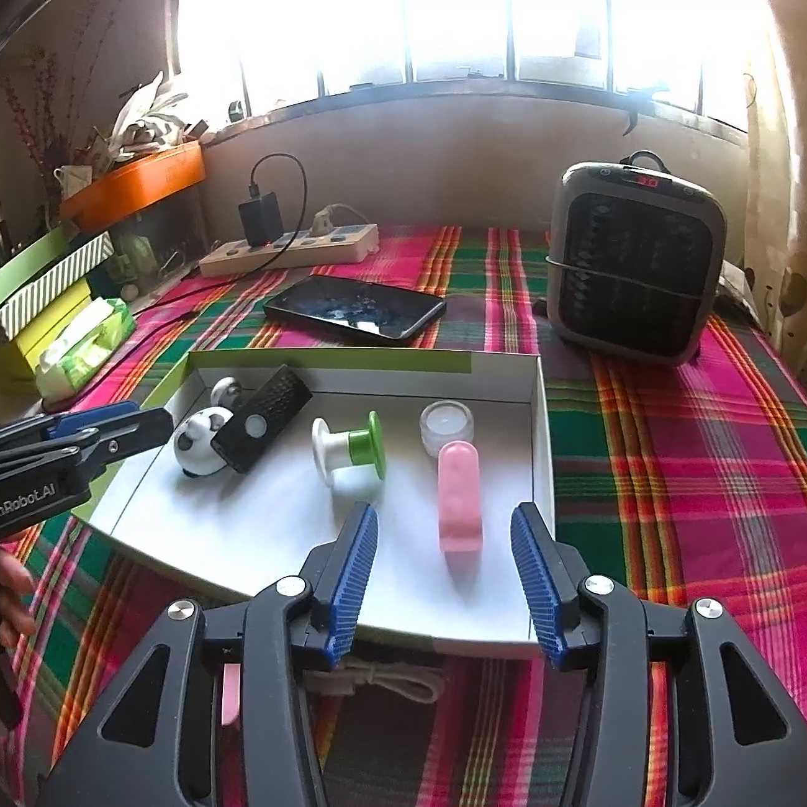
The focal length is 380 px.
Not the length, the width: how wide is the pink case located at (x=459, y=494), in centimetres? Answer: The pink case located at (x=459, y=494): about 1.7 cm.
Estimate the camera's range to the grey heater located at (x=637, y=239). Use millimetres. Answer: Roughly 190 mm from the viewpoint.
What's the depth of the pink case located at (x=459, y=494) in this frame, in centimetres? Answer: Maybe 15.5 cm.
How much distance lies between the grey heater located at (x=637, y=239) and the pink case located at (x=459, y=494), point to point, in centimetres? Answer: Close to 18.1 cm.
